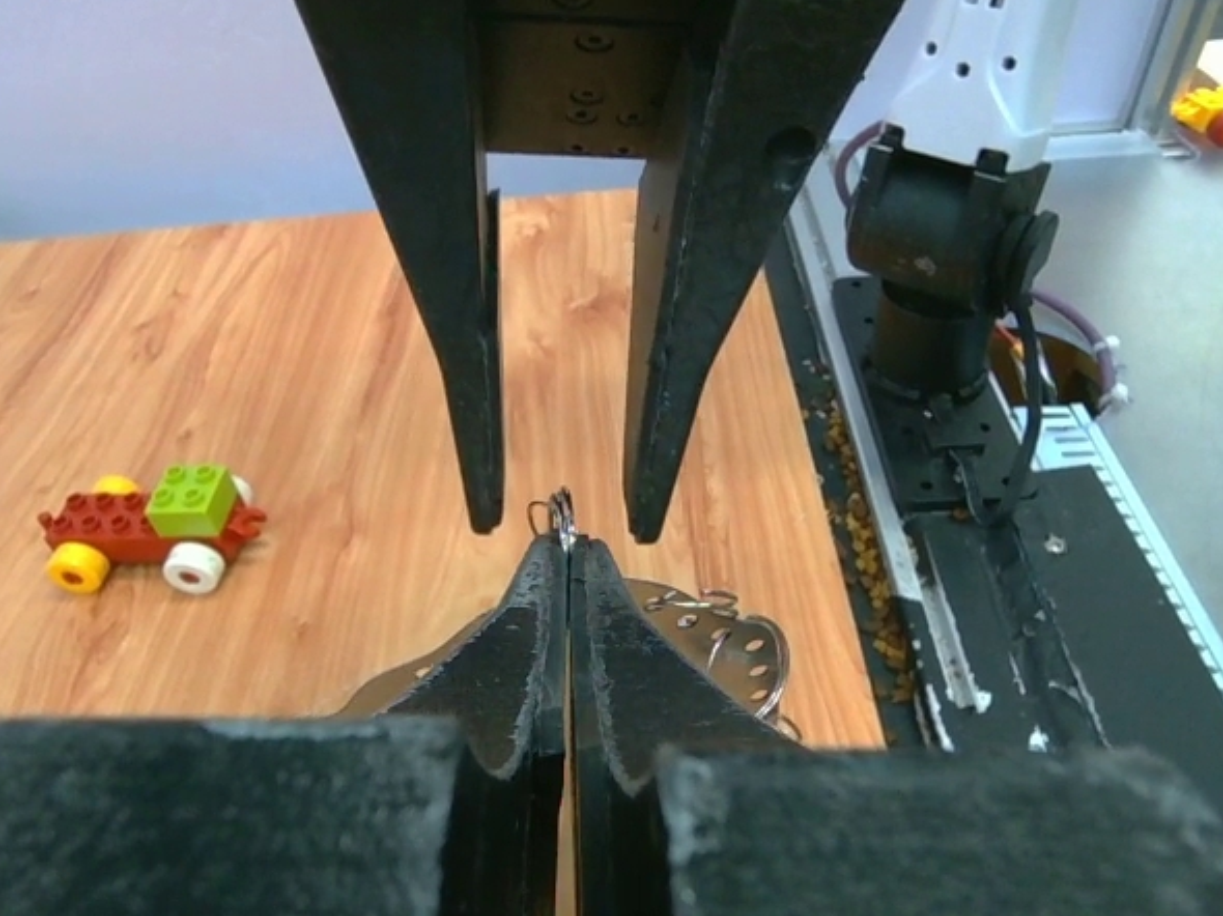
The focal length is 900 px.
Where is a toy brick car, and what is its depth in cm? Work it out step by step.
Position in the image: (187, 525)
Edge pixels: (44, 529), (260, 529)
Apparent span = 260 - 44 = 216 px
Actual span ≈ 11.0 cm
Distance = focal length × actual span / apparent span = 900 × 11.0 / 216 = 45.8 cm
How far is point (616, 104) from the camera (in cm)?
15.8
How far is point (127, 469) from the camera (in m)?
0.528
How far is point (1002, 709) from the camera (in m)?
0.371
